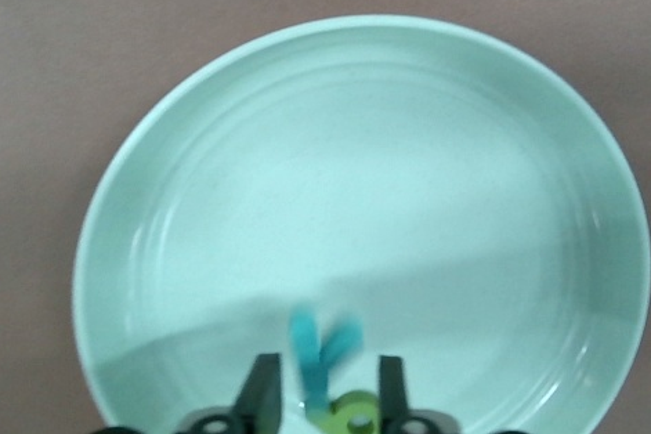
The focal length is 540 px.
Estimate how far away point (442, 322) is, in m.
0.210
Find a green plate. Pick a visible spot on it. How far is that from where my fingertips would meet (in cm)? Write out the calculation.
Where the fingertips would meet: at (331, 388), depth ≈ 16.4 cm
Green plate: at (474, 137), depth ≈ 18.8 cm
Forward = object depth - fingertip depth = 18.8 - 16.4 = 2.4 cm
Right of the fingertips ≈ 4.9 cm
Down from the fingertips ≈ -8.0 cm
Total distance = √(forward² + right² + down²) = √(2.4² + 4.9² + (-8.0)²) = 9.7 cm
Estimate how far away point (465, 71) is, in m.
0.175
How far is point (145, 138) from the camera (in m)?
0.161
